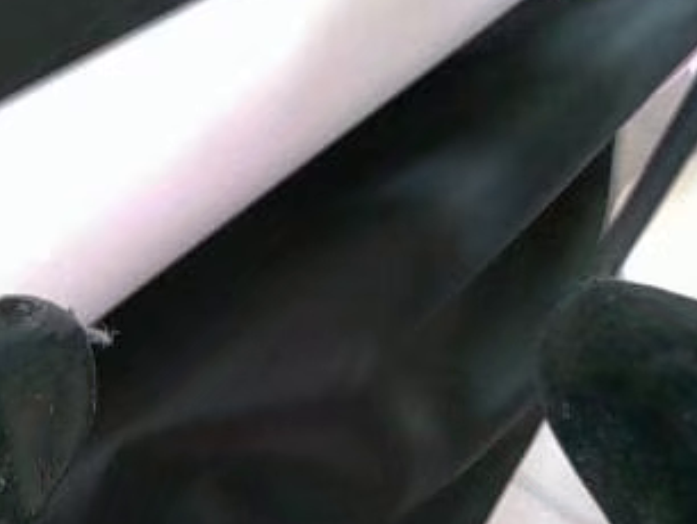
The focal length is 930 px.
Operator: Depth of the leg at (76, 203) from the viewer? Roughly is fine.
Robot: Roughly 0.15 metres
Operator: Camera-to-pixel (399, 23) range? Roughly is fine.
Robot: Roughly 0.21 metres
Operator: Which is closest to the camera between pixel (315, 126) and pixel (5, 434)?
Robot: Pixel (5, 434)
